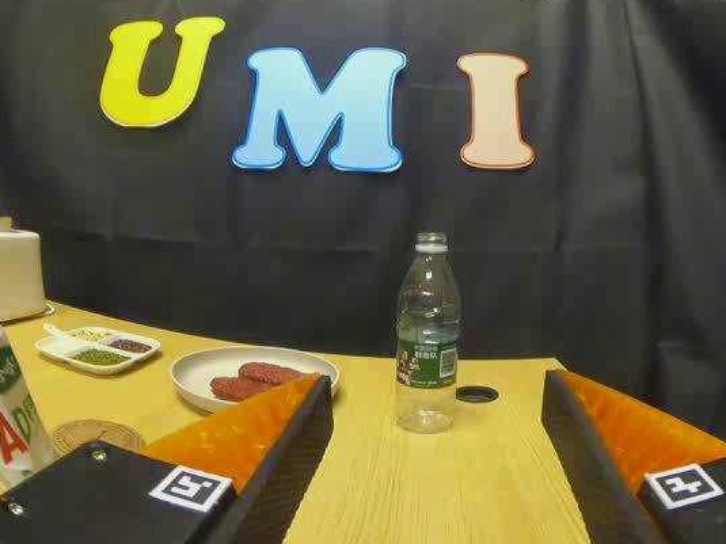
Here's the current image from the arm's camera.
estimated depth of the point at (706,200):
61.2 centimeters
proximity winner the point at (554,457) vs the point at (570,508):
the point at (570,508)
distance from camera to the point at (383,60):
85.8 centimeters
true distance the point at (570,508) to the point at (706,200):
67.3 centimeters
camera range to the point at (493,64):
84.1 centimeters
